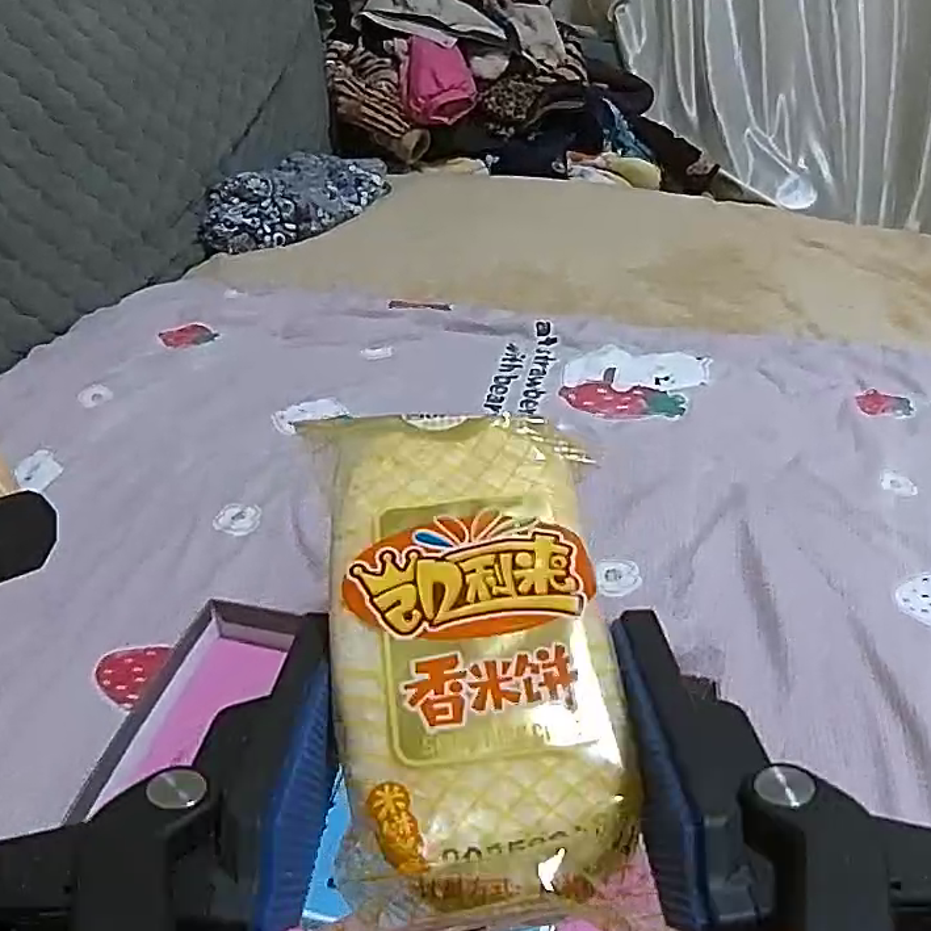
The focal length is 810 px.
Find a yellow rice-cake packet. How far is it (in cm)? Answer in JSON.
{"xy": [473, 659], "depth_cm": 10.1}
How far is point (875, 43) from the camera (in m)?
2.070
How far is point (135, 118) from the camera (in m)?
1.056
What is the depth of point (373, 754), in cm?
9.3
